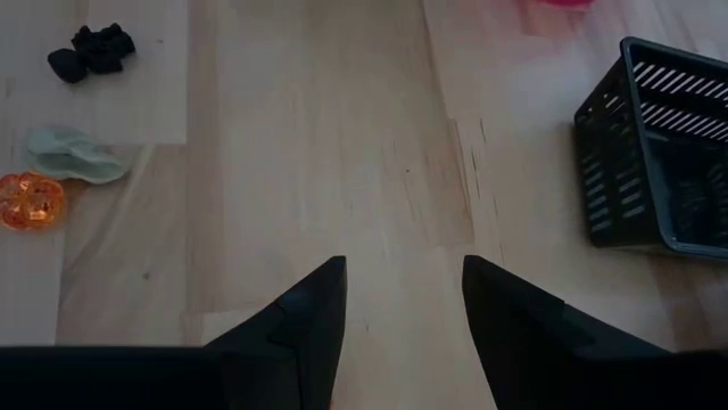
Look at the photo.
which way must the orange pumpkin travel sideways to end up centred in the photo?
A) left
B) right
B
Is the straight-line distance between the gripper's fingertips and the black slotted basket seen at (x=635, y=149) at most 8in?
A) No
B) Yes
B
Can you tell me whether moving the gripper 2.9in forward would leave its fingertips short of the orange pumpkin?
A) No
B) Yes
A
